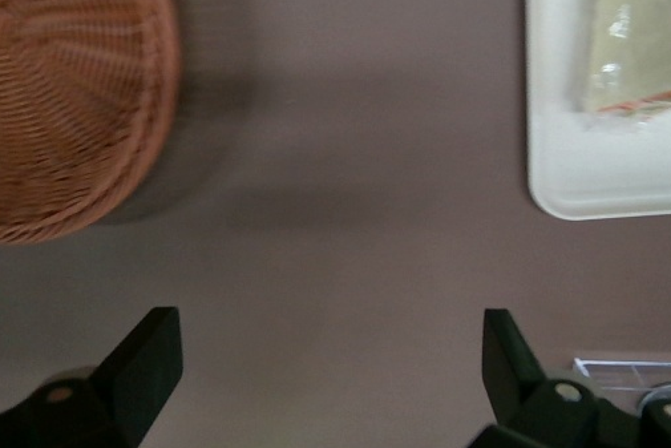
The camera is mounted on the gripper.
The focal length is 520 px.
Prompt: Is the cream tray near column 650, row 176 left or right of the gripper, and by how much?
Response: right by 20.8 centimeters

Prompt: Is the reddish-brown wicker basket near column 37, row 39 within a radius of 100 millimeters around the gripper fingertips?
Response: no

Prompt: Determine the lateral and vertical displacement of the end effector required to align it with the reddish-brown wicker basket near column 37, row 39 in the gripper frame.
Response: left by 21.6 centimeters, then up by 9.6 centimeters

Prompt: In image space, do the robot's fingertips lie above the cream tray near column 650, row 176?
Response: no

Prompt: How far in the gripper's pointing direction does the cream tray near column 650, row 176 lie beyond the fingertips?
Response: 19.9 centimeters

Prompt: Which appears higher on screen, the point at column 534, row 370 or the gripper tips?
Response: the gripper tips

